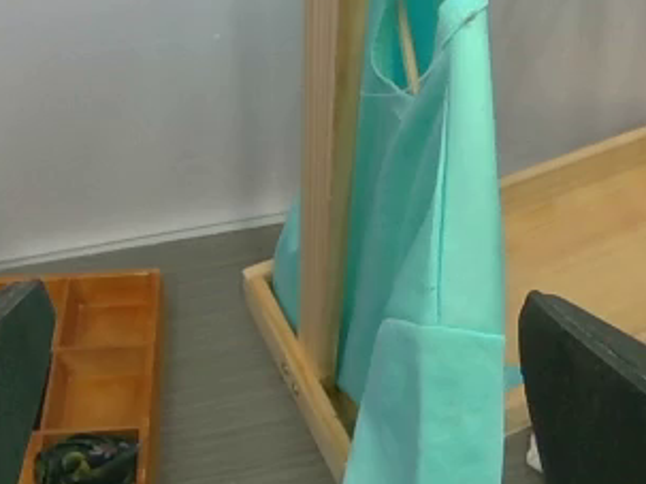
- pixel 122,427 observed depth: 747mm.
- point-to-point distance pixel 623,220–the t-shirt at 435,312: 635mm.
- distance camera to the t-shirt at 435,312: 343mm.
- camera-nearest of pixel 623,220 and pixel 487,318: Pixel 487,318.
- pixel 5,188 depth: 831mm.
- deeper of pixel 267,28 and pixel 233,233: Pixel 233,233.
